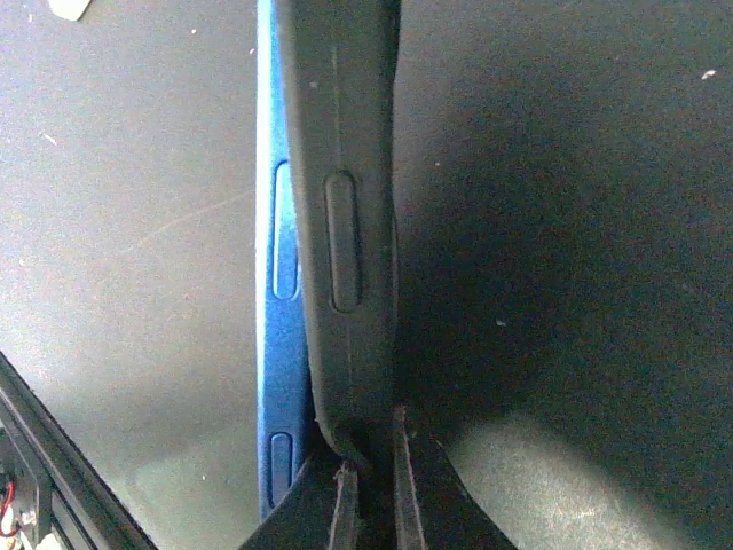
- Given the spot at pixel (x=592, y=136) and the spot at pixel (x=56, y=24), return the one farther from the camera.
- From the camera's viewpoint, the farther of the spot at pixel (x=592, y=136) and the spot at pixel (x=56, y=24) is the spot at pixel (x=56, y=24).
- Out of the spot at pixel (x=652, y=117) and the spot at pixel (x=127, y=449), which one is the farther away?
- Of the spot at pixel (x=652, y=117) and the spot at pixel (x=127, y=449), the one sitting further away is the spot at pixel (x=127, y=449).
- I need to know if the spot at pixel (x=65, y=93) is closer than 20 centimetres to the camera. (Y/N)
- N
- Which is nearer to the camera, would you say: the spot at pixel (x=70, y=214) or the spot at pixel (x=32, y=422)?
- Of the spot at pixel (x=70, y=214) and the spot at pixel (x=32, y=422), nearest the camera position is the spot at pixel (x=70, y=214).
